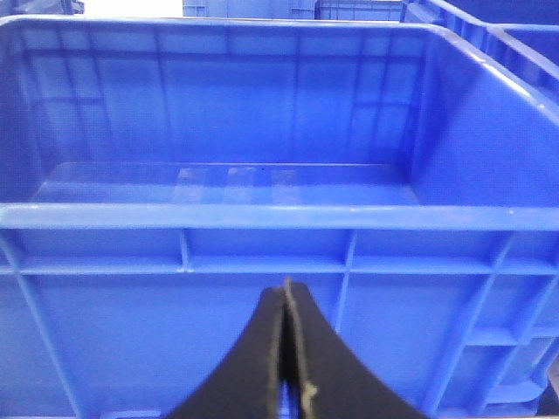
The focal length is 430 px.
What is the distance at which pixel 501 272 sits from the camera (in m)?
0.179

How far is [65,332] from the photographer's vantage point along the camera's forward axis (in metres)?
0.197

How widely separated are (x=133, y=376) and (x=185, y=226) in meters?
0.110

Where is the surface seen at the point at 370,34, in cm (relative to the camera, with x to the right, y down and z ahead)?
(8.3, -15.7, 40.6)

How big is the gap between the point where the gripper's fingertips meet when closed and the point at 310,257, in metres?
0.061

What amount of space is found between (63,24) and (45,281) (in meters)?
0.309

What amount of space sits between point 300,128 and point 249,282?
0.298 meters

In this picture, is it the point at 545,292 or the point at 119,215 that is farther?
the point at 545,292

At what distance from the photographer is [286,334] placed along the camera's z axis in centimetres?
9.3

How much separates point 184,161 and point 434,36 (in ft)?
0.924

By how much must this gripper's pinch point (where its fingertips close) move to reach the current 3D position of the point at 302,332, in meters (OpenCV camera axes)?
(0.003, -0.005, -0.029)

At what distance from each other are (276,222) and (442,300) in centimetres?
9.0

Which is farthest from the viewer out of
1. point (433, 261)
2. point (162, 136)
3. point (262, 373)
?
point (162, 136)

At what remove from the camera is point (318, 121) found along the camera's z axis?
1.488 ft

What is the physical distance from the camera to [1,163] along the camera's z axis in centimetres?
37.3

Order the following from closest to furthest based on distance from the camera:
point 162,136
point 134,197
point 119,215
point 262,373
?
point 262,373 → point 119,215 → point 134,197 → point 162,136

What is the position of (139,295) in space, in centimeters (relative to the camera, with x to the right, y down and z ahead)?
(-6.2, 4.1, 18.6)

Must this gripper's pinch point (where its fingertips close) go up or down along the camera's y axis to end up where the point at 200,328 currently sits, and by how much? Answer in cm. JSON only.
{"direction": "down", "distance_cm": 2.8}

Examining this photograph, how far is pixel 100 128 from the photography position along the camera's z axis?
0.452 metres

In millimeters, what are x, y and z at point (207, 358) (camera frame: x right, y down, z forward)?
(-38, 79, 214)

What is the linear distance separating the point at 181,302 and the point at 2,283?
0.072 metres

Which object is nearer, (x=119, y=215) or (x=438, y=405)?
(x=119, y=215)

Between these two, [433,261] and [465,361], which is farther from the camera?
[465,361]

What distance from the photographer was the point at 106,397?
23.0 cm

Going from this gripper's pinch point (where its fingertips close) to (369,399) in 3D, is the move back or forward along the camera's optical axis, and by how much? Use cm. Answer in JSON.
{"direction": "back", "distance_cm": 5.2}

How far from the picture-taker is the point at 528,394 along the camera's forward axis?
24.1 cm

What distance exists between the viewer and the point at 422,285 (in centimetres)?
18.9
